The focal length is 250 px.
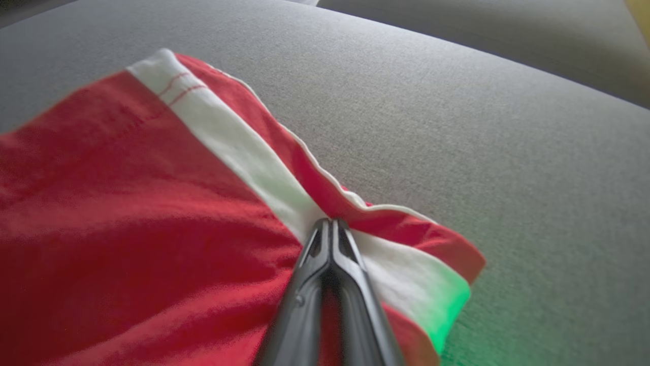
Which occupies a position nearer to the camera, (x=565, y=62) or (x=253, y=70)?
(x=253, y=70)

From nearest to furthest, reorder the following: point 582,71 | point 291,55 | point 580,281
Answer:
point 580,281 < point 291,55 < point 582,71

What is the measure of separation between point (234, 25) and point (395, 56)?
0.175 m

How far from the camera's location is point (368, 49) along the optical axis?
240 mm

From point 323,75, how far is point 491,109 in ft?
0.436

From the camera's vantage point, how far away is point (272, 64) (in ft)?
0.703

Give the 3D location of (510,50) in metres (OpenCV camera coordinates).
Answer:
(0.268, -0.190, 0.352)

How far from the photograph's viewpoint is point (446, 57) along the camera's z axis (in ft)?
0.777

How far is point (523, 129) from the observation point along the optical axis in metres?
0.173

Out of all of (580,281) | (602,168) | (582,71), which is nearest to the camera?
(580,281)

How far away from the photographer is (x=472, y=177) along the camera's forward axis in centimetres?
14.4

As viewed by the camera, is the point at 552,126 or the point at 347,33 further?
the point at 347,33

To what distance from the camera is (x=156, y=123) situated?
133 mm

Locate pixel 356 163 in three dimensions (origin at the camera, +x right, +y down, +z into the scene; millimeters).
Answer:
(19, -10, 146)

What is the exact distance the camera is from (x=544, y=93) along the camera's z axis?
0.206 metres

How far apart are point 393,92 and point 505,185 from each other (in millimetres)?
102

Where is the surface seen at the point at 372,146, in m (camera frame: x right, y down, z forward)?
(0.030, -0.022, 0.156)

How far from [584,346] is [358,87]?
191 millimetres

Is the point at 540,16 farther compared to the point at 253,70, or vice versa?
the point at 540,16

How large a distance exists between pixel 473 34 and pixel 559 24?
0.448 feet

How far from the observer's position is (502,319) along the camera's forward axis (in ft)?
0.328

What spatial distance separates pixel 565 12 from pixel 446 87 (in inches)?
15.60

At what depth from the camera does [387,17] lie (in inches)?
15.89
